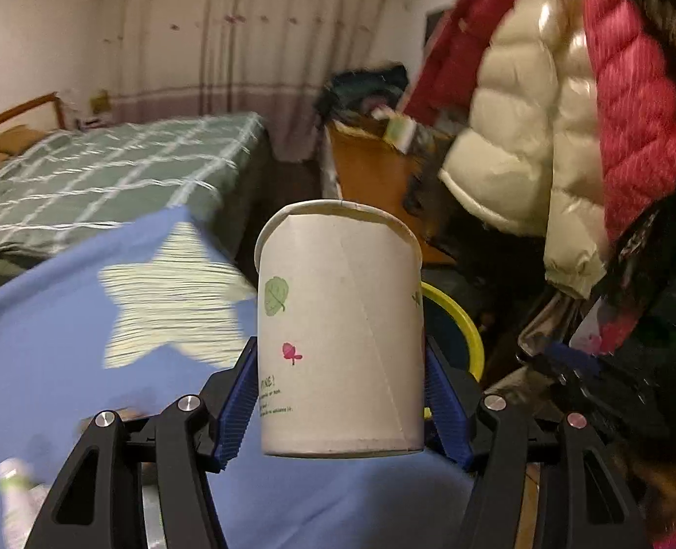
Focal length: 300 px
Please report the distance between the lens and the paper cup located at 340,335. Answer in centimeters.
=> Roughly 9 centimeters from the viewpoint.
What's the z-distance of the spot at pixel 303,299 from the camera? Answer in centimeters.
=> The spot at pixel 303,299 sits about 9 centimeters away.
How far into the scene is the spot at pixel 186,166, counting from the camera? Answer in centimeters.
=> Roughly 102 centimeters.
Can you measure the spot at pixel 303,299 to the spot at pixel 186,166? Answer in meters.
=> Somewhere around 1.18 meters.
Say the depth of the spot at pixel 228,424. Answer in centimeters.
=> Approximately 8 centimeters.
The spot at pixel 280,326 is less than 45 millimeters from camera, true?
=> no
